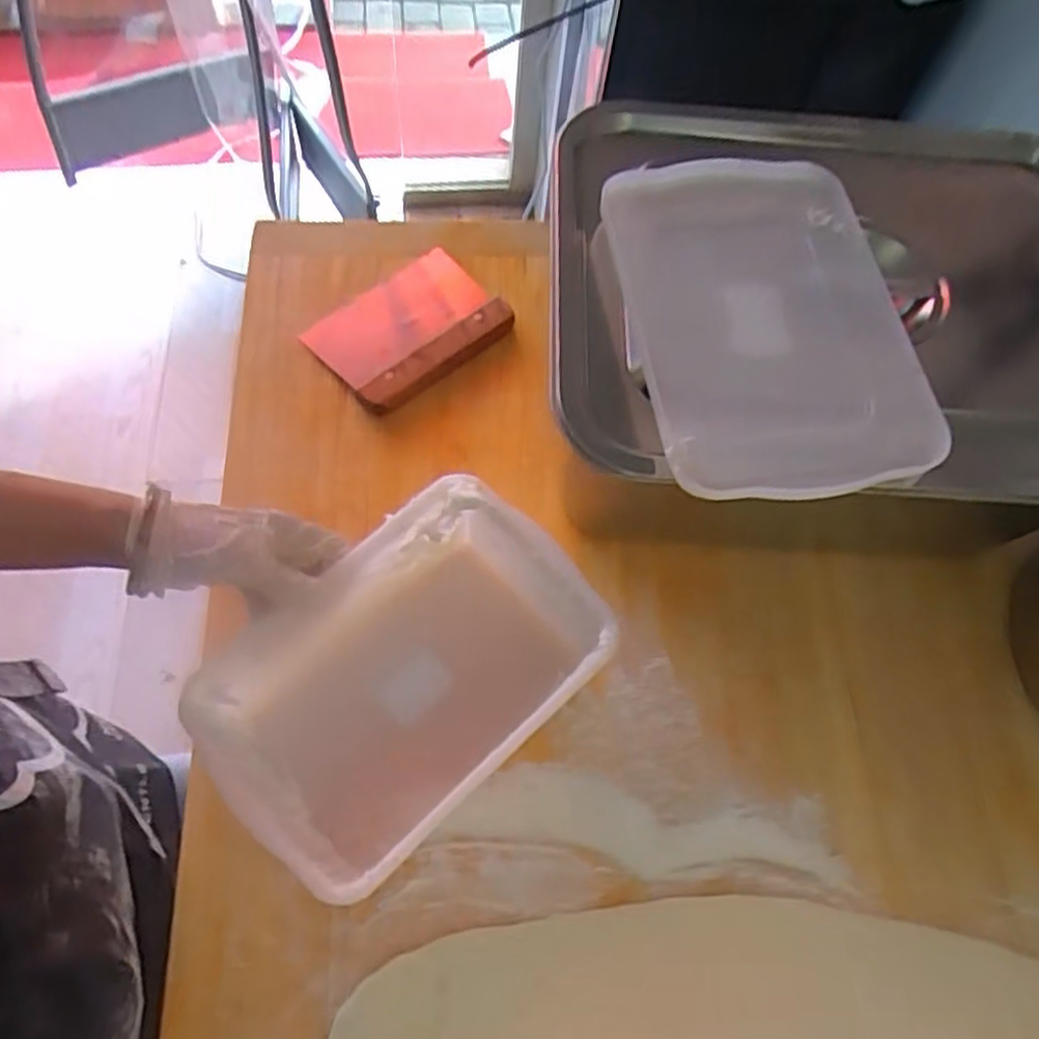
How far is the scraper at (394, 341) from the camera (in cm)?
61.3
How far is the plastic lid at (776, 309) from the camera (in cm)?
47.3
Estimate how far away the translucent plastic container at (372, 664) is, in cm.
48.2
